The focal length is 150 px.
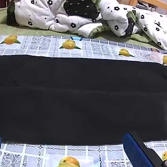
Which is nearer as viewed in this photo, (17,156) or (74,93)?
(17,156)

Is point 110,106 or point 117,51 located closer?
point 110,106

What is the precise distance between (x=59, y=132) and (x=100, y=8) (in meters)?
0.594

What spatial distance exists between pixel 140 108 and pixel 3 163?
0.349 meters

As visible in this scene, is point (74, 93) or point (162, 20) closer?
point (74, 93)

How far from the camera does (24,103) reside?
0.320m

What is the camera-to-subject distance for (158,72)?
1.836ft

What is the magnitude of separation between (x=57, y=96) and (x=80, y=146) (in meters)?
0.133

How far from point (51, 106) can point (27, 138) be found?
9.2cm

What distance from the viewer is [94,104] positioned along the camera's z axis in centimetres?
35.6

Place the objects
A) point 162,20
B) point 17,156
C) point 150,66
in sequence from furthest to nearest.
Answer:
1. point 162,20
2. point 150,66
3. point 17,156

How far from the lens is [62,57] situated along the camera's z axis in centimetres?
50.6

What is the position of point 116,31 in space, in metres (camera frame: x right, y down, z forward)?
(0.165, -0.254, 0.684)

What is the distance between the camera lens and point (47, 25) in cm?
67.2

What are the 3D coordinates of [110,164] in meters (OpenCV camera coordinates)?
(0.062, 0.164, 0.266)

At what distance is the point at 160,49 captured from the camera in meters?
0.801

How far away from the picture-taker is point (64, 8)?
24.89 inches

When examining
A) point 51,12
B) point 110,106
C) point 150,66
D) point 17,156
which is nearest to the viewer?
point 17,156

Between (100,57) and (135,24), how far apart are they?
0.415m

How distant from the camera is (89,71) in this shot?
0.476 metres

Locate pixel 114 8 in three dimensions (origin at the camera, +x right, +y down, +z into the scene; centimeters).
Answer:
(15.5, -35.2, 62.0)

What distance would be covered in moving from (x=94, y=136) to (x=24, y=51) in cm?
40.7

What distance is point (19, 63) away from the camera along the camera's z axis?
0.438 meters
